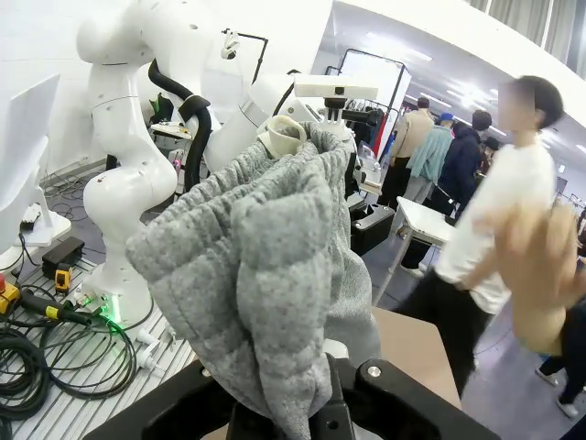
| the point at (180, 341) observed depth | 75 cm |
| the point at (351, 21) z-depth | 381 cm |
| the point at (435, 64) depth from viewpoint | 433 cm |
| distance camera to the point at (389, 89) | 421 cm |
